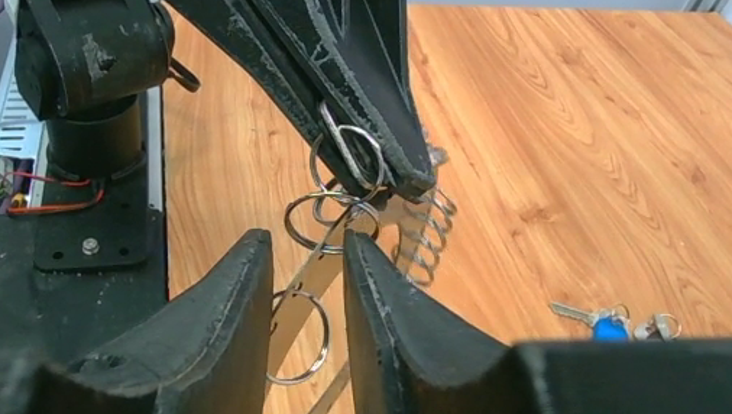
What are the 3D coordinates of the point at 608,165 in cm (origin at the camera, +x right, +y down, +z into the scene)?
(21.1, -3.7, 56.1)

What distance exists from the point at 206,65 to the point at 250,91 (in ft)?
0.179

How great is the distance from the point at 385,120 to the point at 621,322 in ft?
1.180

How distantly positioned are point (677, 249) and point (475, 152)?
0.564 ft

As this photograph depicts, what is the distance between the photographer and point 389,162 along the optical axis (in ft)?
0.457

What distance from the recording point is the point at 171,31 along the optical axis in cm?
37.1

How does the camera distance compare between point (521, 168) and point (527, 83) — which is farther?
point (527, 83)

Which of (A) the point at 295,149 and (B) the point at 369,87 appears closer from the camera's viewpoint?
(B) the point at 369,87

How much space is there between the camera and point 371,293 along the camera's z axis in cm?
10.4

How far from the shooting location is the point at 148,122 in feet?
1.581

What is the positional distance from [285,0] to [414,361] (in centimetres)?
8.4

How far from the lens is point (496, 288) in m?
0.442

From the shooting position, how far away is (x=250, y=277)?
11.2 cm

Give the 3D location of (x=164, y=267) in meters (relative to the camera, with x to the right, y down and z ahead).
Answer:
(-0.132, 0.039, 0.398)

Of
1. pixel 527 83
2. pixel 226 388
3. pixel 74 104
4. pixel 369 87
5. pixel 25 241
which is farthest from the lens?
pixel 527 83

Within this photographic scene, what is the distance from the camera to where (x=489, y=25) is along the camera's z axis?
0.696 metres

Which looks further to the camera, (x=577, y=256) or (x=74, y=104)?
(x=577, y=256)

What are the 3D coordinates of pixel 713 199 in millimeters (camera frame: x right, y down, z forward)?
(297, -8, 556)

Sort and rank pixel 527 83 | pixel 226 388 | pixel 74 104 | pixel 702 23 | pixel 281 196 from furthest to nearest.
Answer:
pixel 702 23 > pixel 527 83 > pixel 281 196 > pixel 74 104 > pixel 226 388

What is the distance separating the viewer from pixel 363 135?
13.6cm

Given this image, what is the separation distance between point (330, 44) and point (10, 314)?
0.314m

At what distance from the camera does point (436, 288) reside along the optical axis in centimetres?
43.2

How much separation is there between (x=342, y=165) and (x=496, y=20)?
62.0cm
